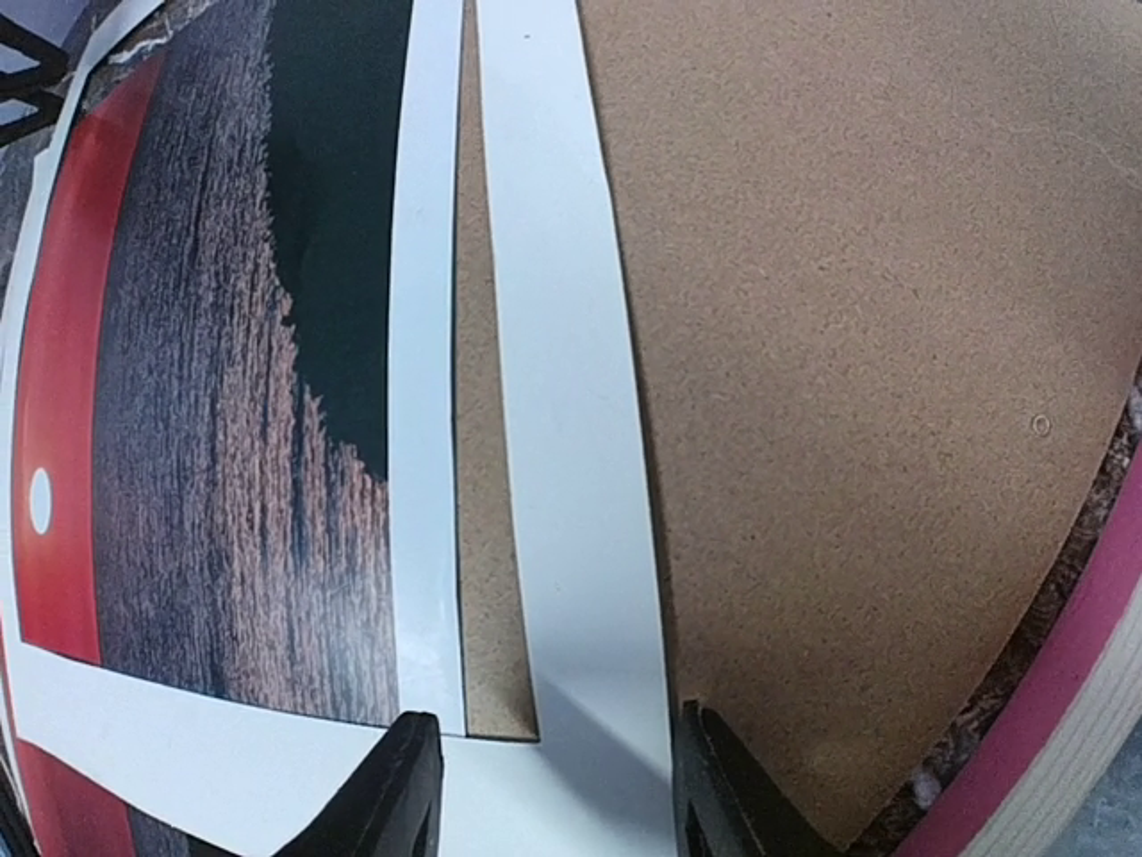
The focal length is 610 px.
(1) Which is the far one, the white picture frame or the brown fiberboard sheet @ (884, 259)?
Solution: the white picture frame
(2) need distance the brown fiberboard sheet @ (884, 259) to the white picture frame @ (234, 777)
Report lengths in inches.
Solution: 7.6 inches
